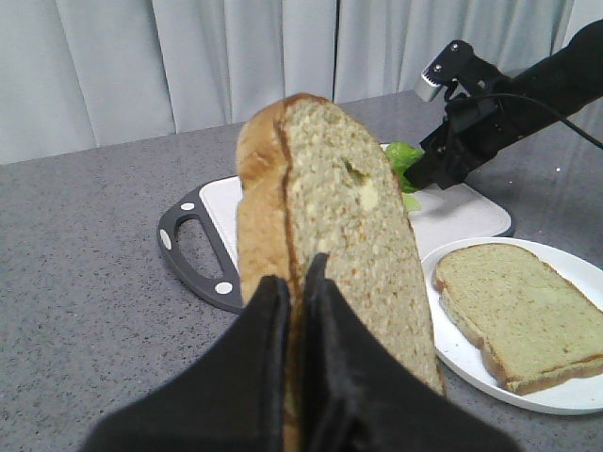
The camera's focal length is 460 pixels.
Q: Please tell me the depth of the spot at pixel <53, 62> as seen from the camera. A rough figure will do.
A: Maybe 61 cm.
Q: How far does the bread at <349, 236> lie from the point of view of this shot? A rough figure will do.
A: Around 15 cm.
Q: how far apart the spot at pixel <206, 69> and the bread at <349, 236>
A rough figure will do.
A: Best guess: 61 cm.
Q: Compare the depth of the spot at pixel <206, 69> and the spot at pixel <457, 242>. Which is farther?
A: Looks like the spot at pixel <206, 69>.
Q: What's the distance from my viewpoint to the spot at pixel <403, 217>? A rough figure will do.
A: I'd estimate 19 cm.
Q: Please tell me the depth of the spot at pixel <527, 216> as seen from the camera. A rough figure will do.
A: Estimated at 52 cm.
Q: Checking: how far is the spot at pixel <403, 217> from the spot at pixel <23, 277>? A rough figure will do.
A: It's about 40 cm.
